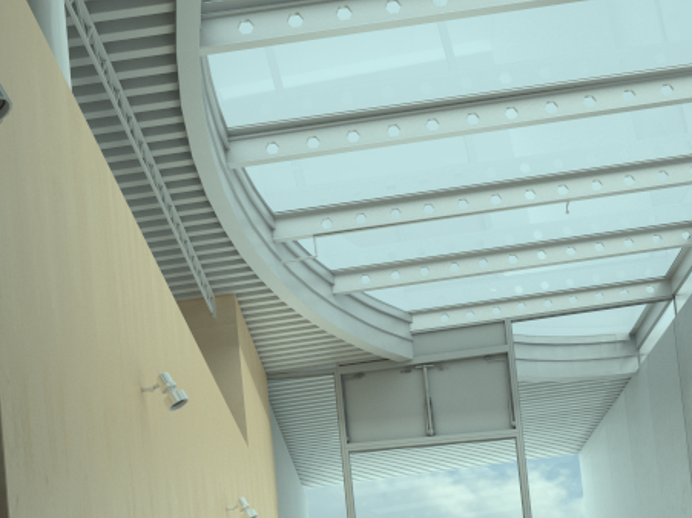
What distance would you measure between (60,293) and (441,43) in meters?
5.15

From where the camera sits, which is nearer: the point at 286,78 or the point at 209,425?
the point at 209,425

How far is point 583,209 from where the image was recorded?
513 inches

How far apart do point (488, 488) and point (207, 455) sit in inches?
254

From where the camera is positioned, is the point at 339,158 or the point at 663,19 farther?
the point at 339,158

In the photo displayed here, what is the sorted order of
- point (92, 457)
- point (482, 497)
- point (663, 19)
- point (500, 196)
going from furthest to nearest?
point (482, 497), point (500, 196), point (663, 19), point (92, 457)

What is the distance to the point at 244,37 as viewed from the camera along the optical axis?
8.85 metres

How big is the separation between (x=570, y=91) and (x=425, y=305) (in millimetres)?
5022

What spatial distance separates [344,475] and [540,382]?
2.49m

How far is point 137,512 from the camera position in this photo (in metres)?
5.96

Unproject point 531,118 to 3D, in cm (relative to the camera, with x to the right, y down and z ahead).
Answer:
(141, -101, 1050)

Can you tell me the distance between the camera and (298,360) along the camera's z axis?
48.5ft

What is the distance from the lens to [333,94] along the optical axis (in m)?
10.2

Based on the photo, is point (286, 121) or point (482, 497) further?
point (482, 497)

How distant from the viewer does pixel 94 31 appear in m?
7.93

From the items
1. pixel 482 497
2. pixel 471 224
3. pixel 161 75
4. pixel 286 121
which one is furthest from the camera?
pixel 482 497

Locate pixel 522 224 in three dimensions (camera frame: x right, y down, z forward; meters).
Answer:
(1.71, -0.32, 13.19)

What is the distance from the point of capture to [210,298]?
12.4 meters

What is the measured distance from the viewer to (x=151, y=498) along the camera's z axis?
6373 millimetres

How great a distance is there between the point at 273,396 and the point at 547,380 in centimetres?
311

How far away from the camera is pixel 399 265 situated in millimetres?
13762

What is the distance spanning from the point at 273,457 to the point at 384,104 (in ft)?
18.1

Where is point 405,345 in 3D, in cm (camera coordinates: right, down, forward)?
(66, 95, 1512)
